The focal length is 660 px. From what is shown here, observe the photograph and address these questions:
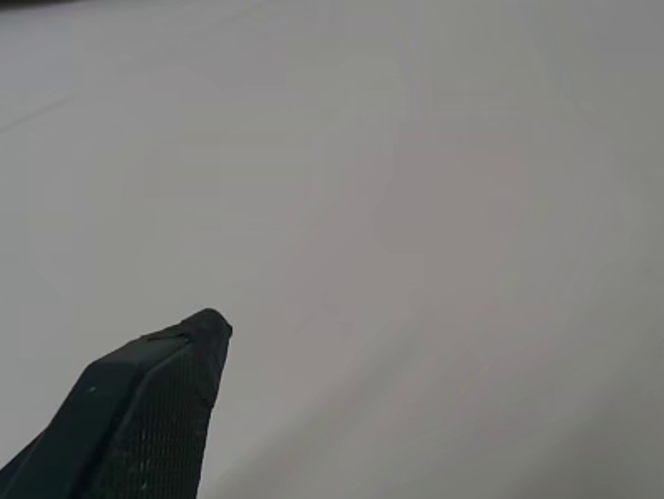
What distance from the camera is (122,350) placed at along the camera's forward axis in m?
0.083

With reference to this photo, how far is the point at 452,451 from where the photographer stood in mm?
159

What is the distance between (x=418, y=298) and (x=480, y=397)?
38 millimetres

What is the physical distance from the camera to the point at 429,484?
0.506 ft

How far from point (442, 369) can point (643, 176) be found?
10.0cm

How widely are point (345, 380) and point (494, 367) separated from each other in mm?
41

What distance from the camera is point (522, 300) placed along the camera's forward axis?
18.9cm

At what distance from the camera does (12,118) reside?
0.289 m

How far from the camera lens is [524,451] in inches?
6.00

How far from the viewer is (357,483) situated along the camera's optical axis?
158 mm

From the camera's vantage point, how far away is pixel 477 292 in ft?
0.636

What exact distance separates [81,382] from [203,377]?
0.072 ft

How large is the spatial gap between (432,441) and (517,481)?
25 millimetres

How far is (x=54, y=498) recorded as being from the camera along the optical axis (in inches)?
2.31

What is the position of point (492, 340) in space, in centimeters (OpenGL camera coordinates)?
(4.5, -2.6, -18.1)

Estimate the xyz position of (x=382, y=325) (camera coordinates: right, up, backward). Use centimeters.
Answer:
(1.5, -2.2, -19.1)

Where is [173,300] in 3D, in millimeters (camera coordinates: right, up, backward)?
(-49, -16, -210)

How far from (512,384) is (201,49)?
8.22 inches
